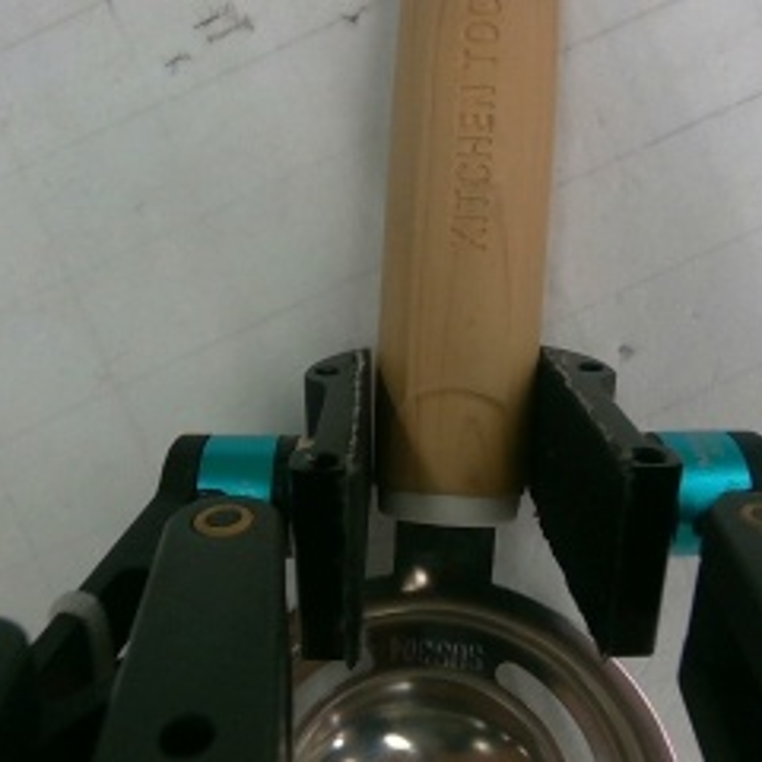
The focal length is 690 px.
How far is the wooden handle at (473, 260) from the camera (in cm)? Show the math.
Real span: about 2.0 cm
Endpoints: (386, 255), (544, 265)
Apparent span = sqrt((544 - 386)^2 + (265 - 255)^2) = 158 px
Distance = focal length * real span / apparent span = 690 * 2.0 / 158 = 8.7 cm
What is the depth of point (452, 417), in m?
0.084
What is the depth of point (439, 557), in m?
0.087
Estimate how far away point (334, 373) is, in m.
0.086
